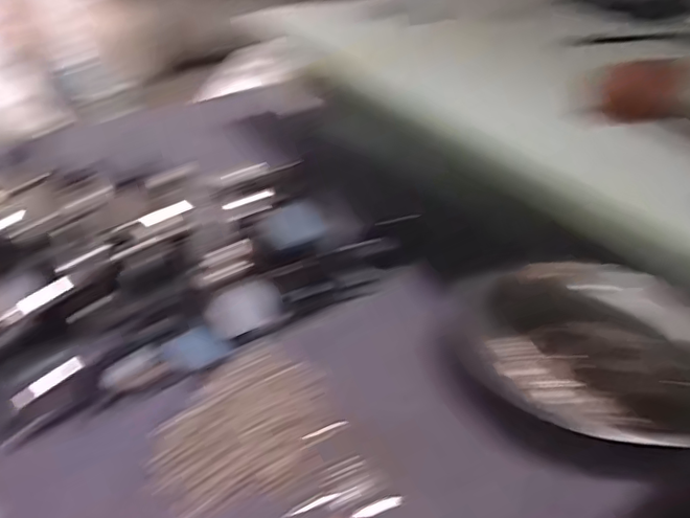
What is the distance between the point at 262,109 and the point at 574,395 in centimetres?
83.5

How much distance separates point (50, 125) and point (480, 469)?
1.847 m

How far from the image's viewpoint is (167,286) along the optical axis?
2.009 feet

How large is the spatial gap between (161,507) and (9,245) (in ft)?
1.015

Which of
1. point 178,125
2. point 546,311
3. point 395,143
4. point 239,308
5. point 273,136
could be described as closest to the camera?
point 239,308

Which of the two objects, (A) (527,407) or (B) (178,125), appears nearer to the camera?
(A) (527,407)

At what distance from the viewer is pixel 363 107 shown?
3.400 feet

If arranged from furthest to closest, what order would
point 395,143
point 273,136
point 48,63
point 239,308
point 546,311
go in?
point 48,63, point 273,136, point 395,143, point 546,311, point 239,308

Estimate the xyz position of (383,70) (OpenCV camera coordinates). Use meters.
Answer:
(0.055, -0.294, 0.986)

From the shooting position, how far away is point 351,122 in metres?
1.065

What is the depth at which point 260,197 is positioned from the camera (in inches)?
28.73

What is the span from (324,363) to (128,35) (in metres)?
2.059

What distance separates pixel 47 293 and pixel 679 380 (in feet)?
2.012

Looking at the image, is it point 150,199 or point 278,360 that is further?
point 150,199

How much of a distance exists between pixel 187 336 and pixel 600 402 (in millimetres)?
390

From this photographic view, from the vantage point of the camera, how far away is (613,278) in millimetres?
712

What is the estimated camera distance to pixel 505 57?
2.643ft

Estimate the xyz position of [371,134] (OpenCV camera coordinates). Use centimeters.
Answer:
(4.0, -20.6, 104.1)

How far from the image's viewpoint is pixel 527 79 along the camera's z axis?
767mm

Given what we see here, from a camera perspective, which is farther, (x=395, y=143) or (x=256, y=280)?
(x=395, y=143)

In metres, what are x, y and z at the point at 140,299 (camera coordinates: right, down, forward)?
(-0.211, 0.042, 0.602)

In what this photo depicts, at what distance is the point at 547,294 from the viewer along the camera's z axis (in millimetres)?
670

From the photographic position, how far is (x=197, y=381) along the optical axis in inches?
21.33
